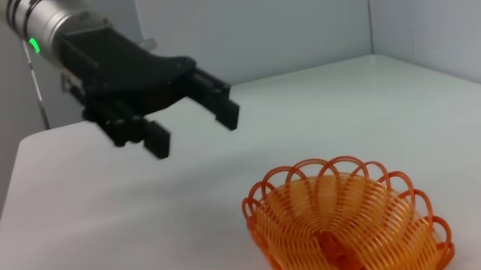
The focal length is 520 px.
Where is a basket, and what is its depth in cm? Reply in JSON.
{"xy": [347, 230], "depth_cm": 38.6}
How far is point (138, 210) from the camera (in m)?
0.481
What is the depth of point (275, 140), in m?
0.603
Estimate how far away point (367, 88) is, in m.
0.749
